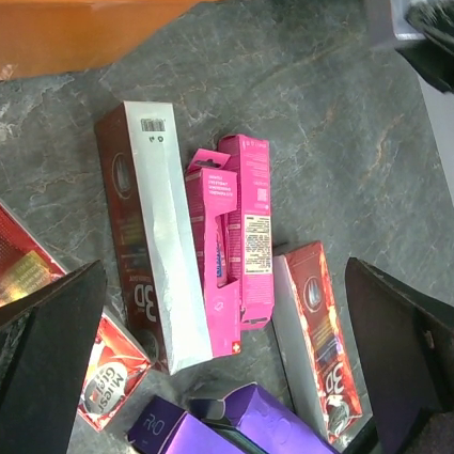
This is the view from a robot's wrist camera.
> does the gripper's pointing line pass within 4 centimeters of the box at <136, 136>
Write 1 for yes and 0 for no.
0
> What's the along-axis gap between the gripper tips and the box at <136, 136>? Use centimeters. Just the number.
14.9
